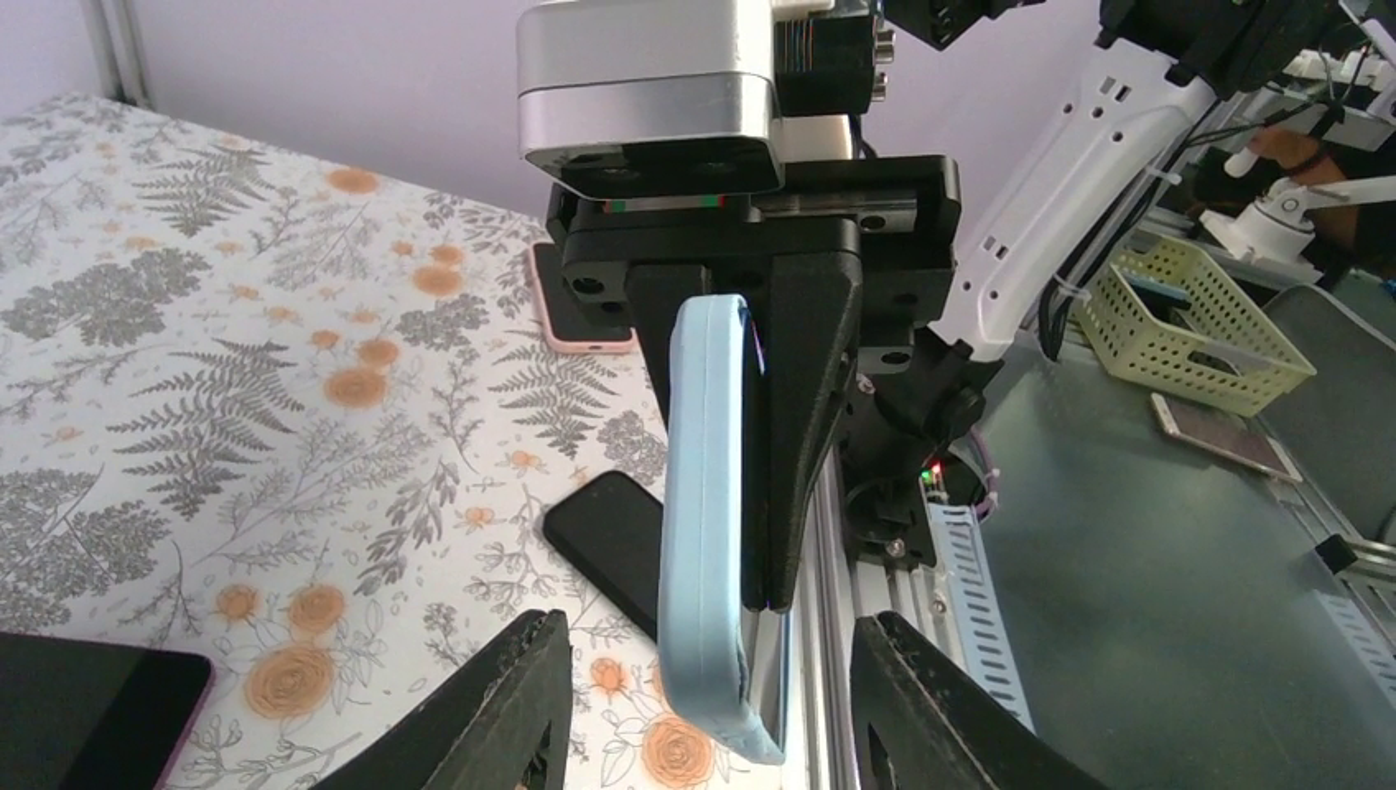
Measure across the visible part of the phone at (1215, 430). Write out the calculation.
Real span ≈ 16.7 cm
Opposite edges: (1152, 406), (1293, 461)
Span in the image = √((1293 - 1152)² + (461 - 406)²) = 151 px
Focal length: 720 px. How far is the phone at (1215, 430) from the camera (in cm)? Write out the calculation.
Distance = focal length × real span / span in the image = 720 × 16.7 / 151 = 79.6 cm
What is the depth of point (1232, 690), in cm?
52.3
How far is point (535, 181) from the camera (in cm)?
77.2
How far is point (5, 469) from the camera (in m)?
0.395
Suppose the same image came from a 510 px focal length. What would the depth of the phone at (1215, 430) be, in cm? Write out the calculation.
Distance = focal length × real span / span in the image = 510 × 16.7 / 151 = 56.4 cm
